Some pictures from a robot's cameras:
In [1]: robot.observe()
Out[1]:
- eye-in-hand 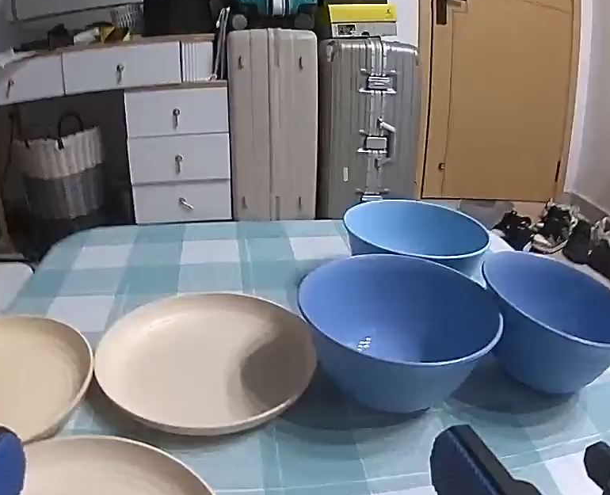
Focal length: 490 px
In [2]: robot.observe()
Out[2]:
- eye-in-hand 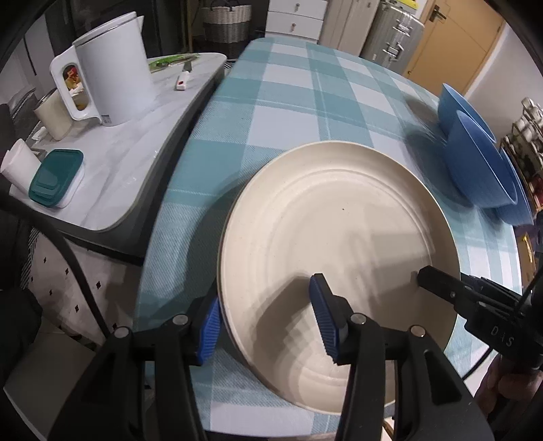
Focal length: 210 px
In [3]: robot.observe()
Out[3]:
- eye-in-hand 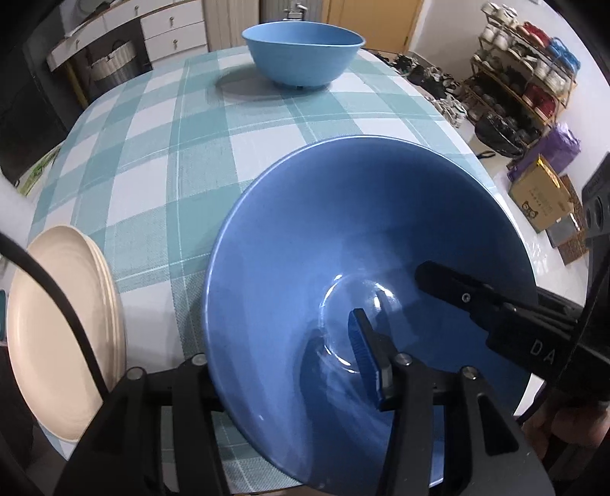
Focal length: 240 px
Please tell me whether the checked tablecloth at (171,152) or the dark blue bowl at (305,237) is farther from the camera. The checked tablecloth.
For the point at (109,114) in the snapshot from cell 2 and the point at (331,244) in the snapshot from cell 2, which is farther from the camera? The point at (109,114) in the snapshot from cell 2.
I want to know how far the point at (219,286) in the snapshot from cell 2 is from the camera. Approx. 0.10 m.
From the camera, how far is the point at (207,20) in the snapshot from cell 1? Approx. 1.48 m.
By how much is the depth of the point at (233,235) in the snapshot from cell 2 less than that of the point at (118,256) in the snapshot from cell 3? 0.05 m.
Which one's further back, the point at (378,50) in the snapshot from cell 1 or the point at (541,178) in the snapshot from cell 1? The point at (541,178) in the snapshot from cell 1.
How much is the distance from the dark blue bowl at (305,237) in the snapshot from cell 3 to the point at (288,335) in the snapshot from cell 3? Approx. 0.05 m.
